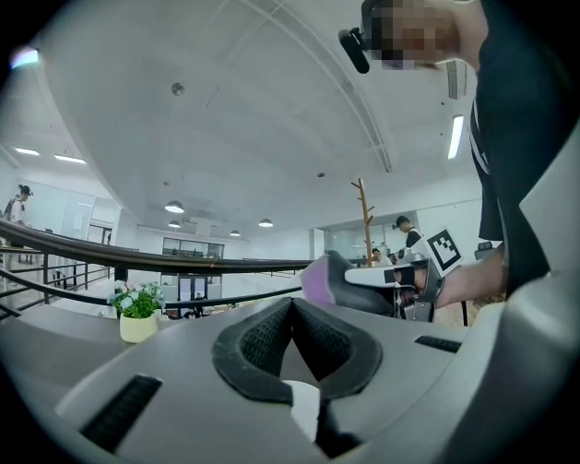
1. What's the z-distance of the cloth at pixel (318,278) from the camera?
about 0.7 ft
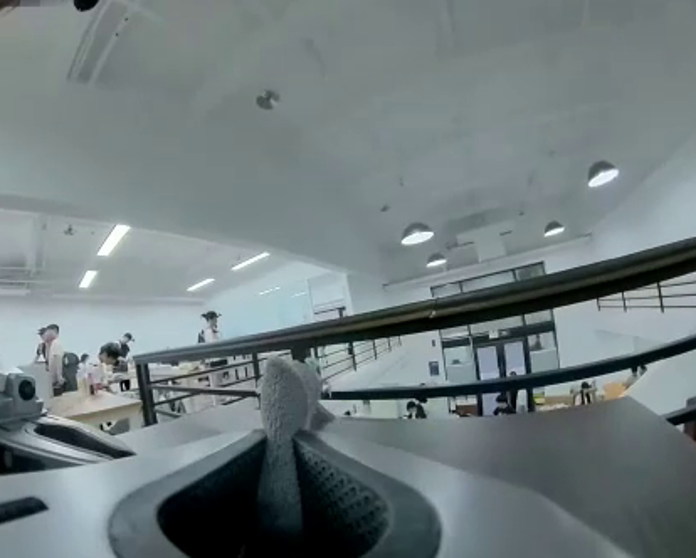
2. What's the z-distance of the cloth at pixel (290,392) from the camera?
about 0.3 ft
